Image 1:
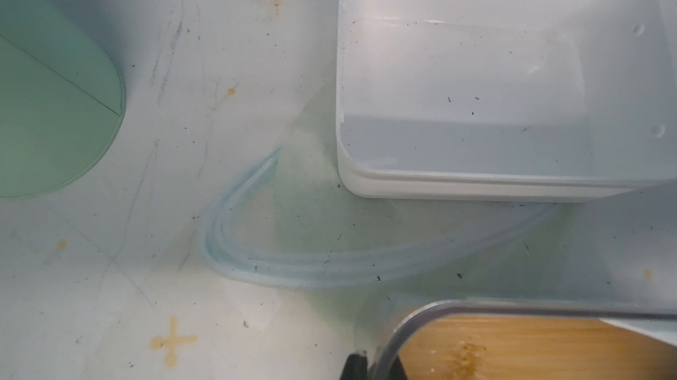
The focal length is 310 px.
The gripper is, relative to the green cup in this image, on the right.
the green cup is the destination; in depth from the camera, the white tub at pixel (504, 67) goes closer
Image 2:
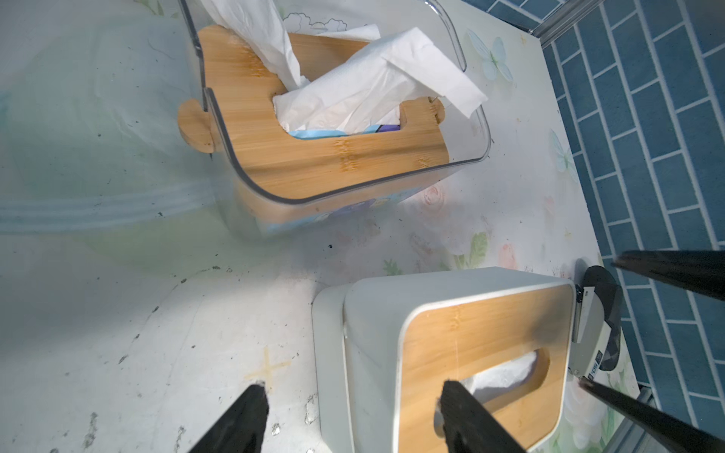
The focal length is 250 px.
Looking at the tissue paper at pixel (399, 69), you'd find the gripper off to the left in this shot.
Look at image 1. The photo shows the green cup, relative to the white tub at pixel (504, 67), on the left.
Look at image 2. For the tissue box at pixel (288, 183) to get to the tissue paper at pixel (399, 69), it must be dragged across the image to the right.
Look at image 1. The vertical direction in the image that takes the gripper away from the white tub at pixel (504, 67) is down.
